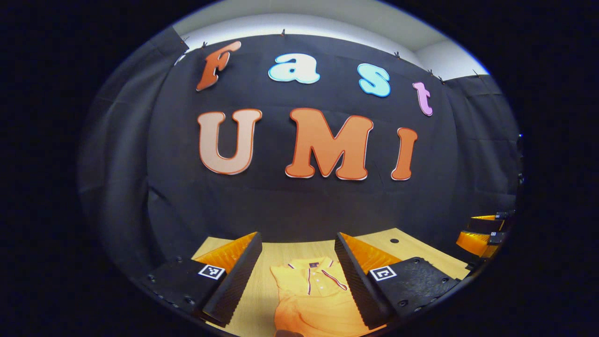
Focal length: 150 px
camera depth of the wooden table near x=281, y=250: 61 centimeters
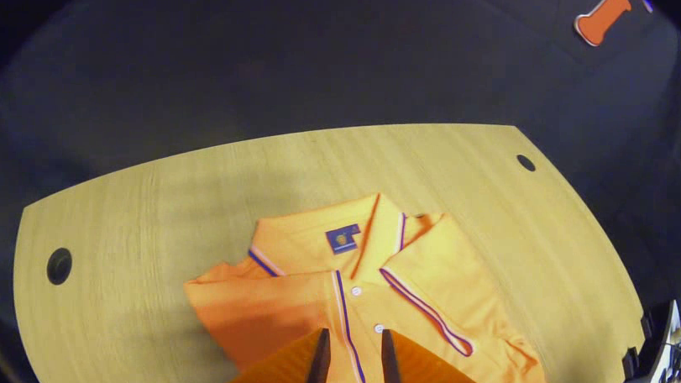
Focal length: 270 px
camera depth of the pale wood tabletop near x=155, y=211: 28 centimeters
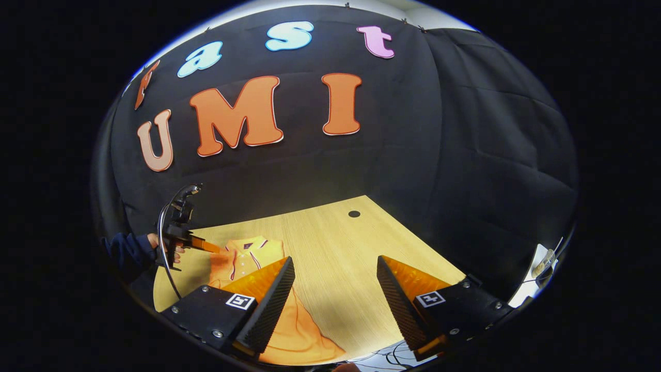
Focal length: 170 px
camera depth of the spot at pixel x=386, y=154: 79 centimeters
